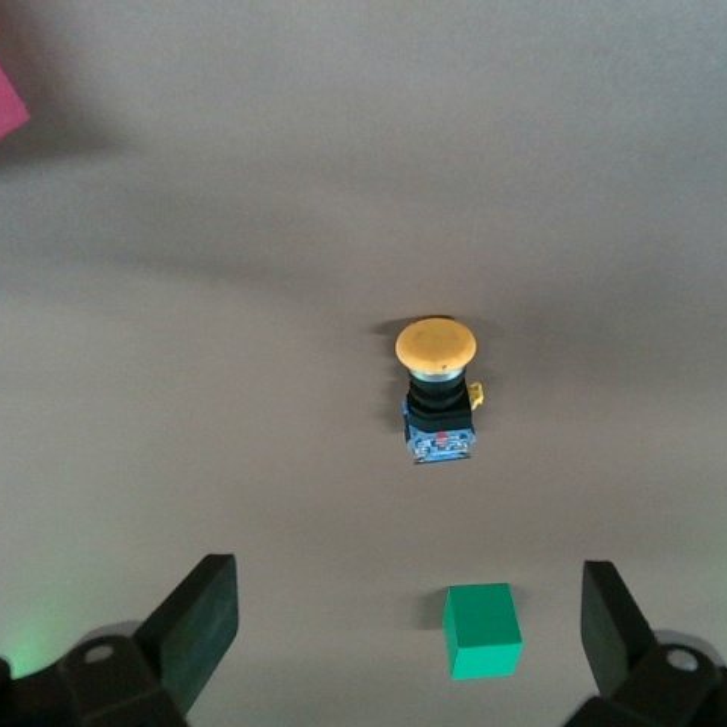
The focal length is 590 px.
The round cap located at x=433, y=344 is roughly 0.038m across.
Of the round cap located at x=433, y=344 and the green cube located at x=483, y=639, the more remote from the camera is the green cube.
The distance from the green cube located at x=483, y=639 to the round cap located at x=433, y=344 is 0.256m.
